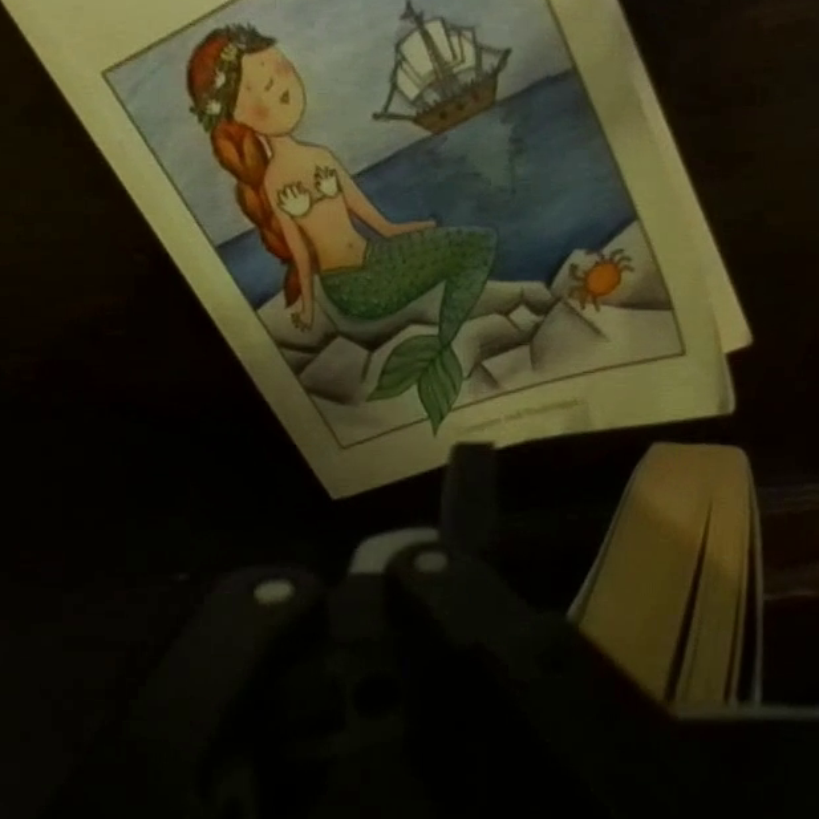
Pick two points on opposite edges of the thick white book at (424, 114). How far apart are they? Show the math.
Real size ≈ 12.8 cm
Edge pixels: (150, 225), (628, 33)
Apparent size = √((628 − 150)² + (225 − 33)²) = 515 px
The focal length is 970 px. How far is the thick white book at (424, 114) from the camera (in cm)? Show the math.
Depth = focal length × real size / apparent size = 970 × 12.8 / 515 = 24.1 cm
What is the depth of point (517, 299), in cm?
23.6
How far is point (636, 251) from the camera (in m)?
0.220
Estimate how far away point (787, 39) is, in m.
0.234
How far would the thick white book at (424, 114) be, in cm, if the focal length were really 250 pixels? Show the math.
Depth = focal length × real size / apparent size = 250 × 12.8 / 515 = 6.2 cm
